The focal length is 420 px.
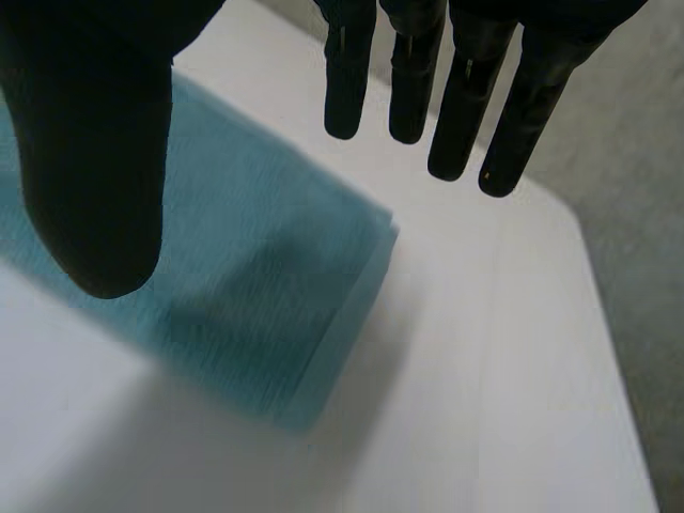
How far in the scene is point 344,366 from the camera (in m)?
0.219

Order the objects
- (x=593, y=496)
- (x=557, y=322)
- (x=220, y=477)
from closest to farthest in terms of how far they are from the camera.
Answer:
(x=220, y=477) → (x=593, y=496) → (x=557, y=322)

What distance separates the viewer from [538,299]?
1.224ft

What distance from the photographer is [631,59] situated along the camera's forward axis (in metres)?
0.538

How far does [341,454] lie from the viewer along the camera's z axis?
0.184 meters

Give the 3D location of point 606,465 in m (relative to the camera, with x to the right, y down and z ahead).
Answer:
(0.171, 0.135, 0.266)

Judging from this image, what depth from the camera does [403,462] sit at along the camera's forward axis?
0.195m

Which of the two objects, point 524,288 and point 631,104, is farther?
point 631,104

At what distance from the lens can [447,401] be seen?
0.235 m

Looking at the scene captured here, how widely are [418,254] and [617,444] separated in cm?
18.8

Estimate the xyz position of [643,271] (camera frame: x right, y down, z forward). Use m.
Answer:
(0.481, 0.030, 0.656)

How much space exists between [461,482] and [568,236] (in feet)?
1.433

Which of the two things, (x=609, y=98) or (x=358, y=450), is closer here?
(x=358, y=450)

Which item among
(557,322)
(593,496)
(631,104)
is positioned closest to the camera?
(593,496)

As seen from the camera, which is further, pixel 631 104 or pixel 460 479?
pixel 631 104

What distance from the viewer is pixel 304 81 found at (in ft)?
1.684

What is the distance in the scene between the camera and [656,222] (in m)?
0.616

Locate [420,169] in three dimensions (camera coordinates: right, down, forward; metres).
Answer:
(0.092, -0.093, 0.469)

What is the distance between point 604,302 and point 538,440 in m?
0.556

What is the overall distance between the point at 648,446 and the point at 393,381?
0.856 m

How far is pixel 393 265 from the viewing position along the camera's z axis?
0.303 metres

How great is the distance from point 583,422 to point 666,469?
2.517 ft

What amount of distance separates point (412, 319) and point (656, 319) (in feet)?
2.070
